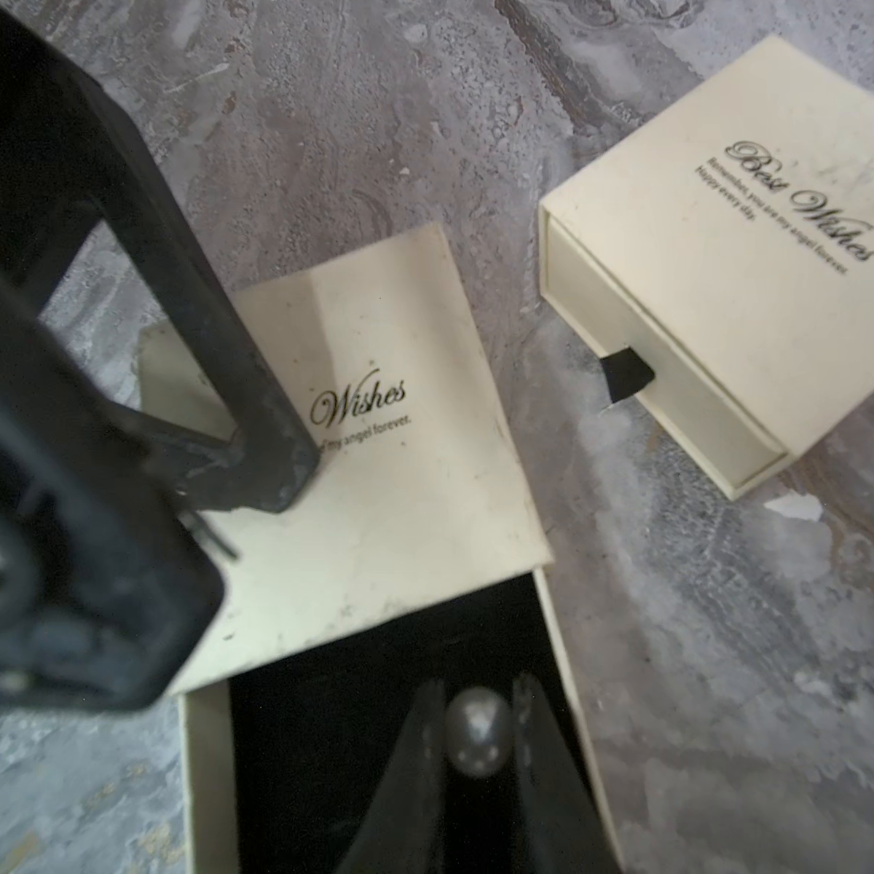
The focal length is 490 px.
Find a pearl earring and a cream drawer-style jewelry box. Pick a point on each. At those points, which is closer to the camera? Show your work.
Pearl earring: pixel (478, 730), depth: about 7.9 cm
Cream drawer-style jewelry box: pixel (386, 454), depth: about 10.1 cm
Depths: 7.9 < 10.1
Answer: pearl earring
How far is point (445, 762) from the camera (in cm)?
8.2
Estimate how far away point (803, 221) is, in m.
0.109
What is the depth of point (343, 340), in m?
0.111
